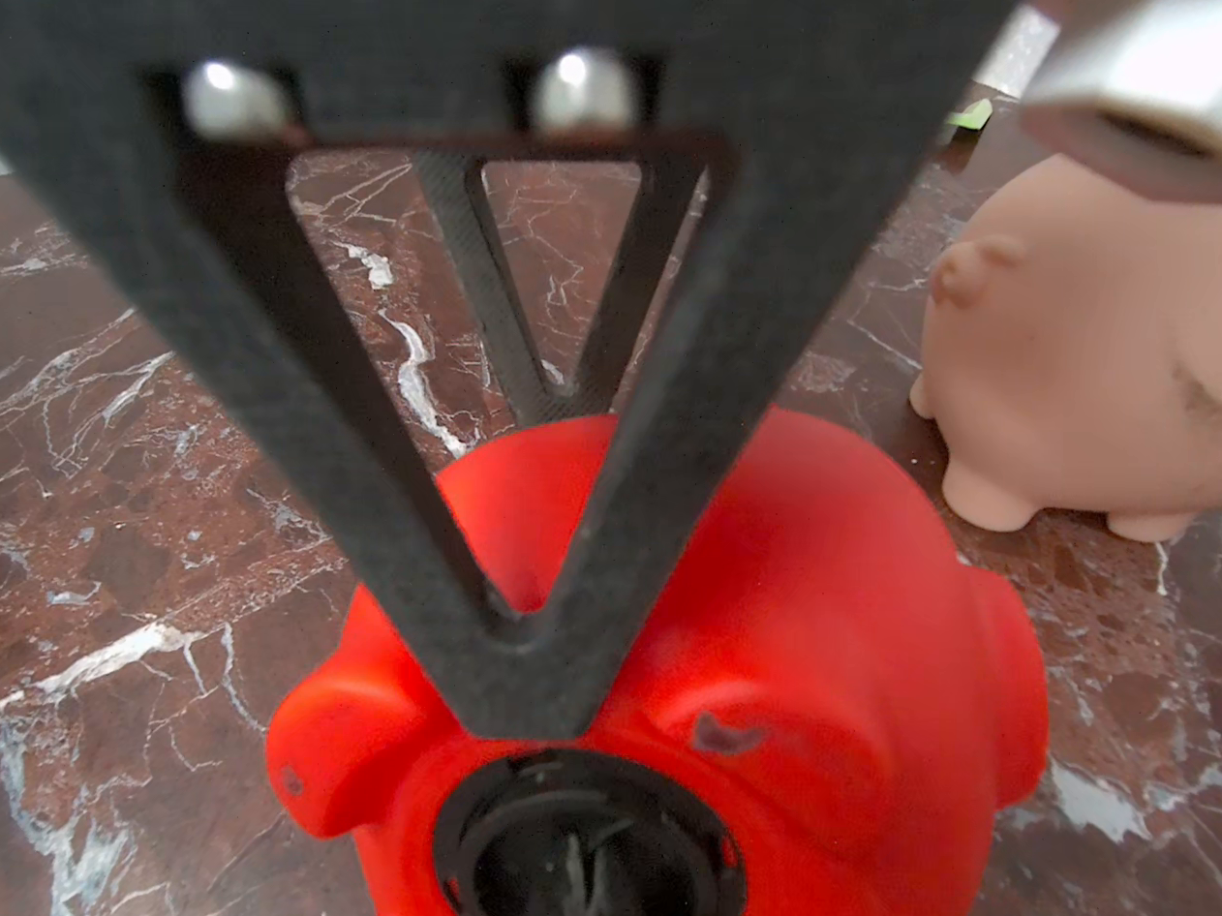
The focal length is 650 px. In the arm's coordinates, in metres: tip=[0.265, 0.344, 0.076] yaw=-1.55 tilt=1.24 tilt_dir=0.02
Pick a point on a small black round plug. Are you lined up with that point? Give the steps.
Small black round plug: pixel (696, 885)
Going straight down, the gripper lands at: (581, 863)
Error right in the picture ≈ 0.016 m
Error up in the picture ≈ -0.005 m
Picture right, in the arm's axes = (cos(yaw), sin(yaw)) = (cos(-1.55), sin(-1.55)) = (0.021, -1.000)
Picture up, in the arm's axes = (-sin(yaw), cos(yaw)) = (1.000, 0.021)
Move = error right × picture right + error up × picture up = 0.016 × (0.021, -1.000) + (-0.005) × (1.000, 0.021) = (-0.005, -0.016) m
New position = tip + move = (0.265, 0.344) + (-0.005, -0.016) = (0.260, 0.328) m
Length of the move = √((-0.005)² + (-0.016)²) = 0.017 m
Lined up (within 0.02 m)? 0.017 < 0.02, so yes
